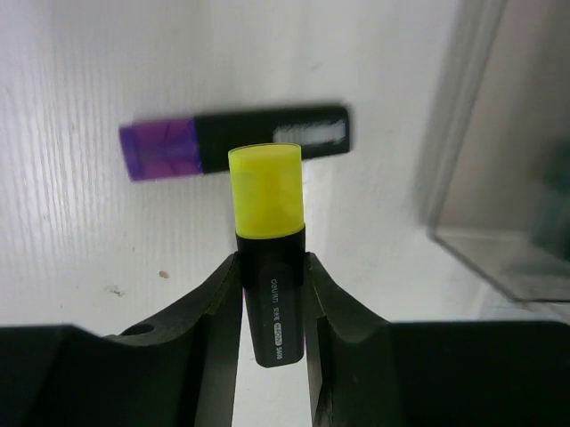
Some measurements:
Need depth of the desk near (71, 107) from the camera. Report lengths in centimetres. Spell it out.
Sixteen centimetres.
What distance is the yellow-capped highlighter near (266, 200) from the camera at? Report lengths in centimetres. Spell it out.
Twelve centimetres.
Determine whether the yellow-capped highlighter near (266, 200) is narrower than 5 centimetres.
Yep.
Please give distance of the desk near (71, 107) from the yellow-capped highlighter near (266, 200). Report lengths in centimetres. Spell it out.
Ten centimetres.
